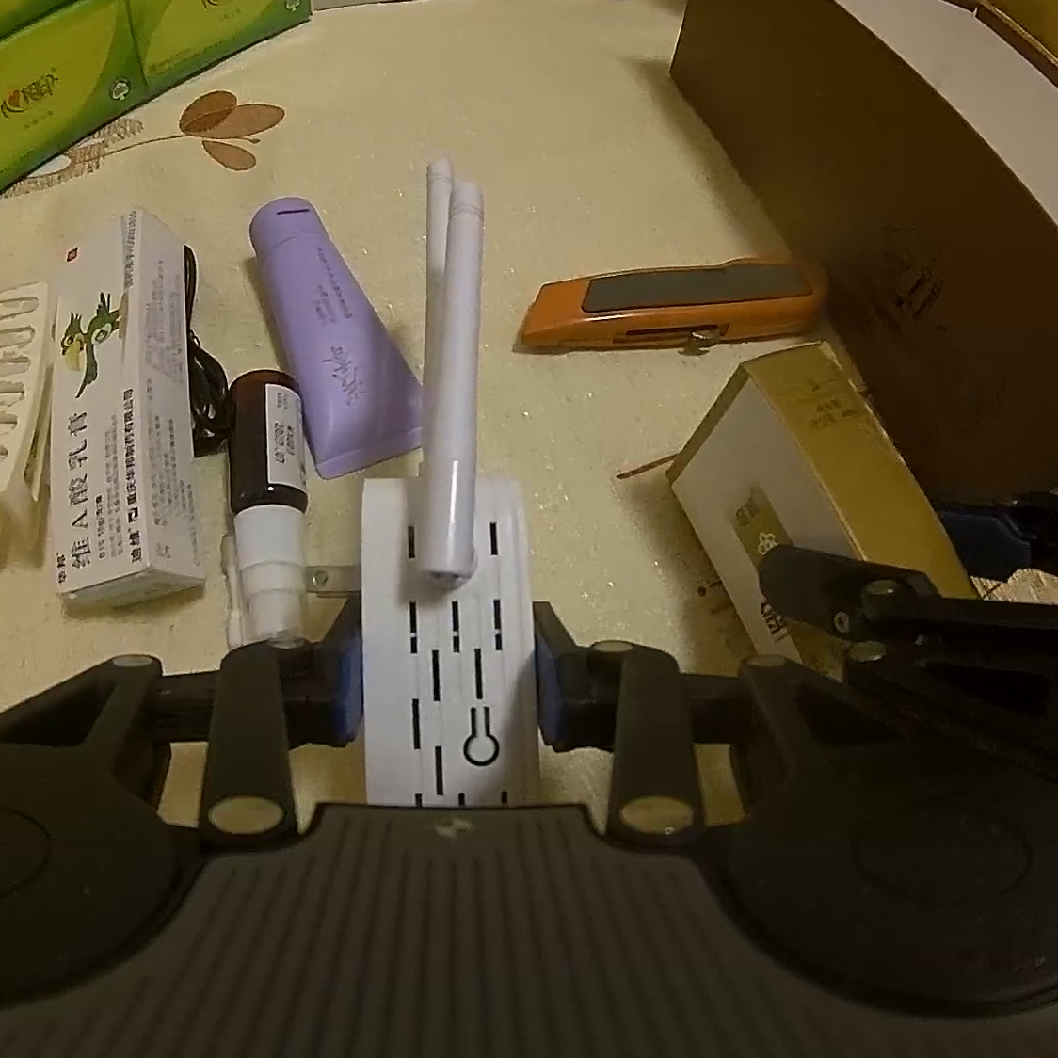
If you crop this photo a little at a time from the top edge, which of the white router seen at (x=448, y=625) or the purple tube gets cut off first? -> The purple tube.
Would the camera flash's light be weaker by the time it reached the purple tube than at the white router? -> Yes.
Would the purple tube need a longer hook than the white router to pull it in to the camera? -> Yes.
